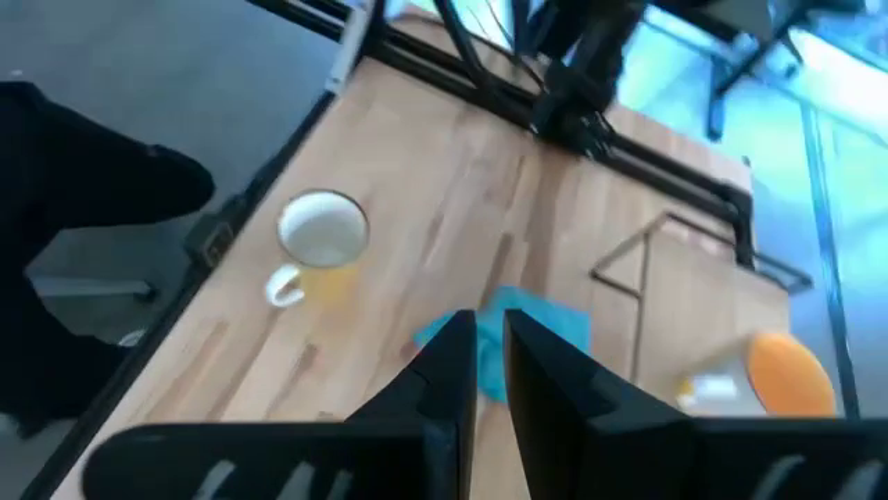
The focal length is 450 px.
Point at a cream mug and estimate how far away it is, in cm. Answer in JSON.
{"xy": [322, 221], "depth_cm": 49.1}
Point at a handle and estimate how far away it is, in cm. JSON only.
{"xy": [282, 299], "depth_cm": 48.8}
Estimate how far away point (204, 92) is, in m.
1.716
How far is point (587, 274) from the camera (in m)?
0.683
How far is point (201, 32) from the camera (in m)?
1.856
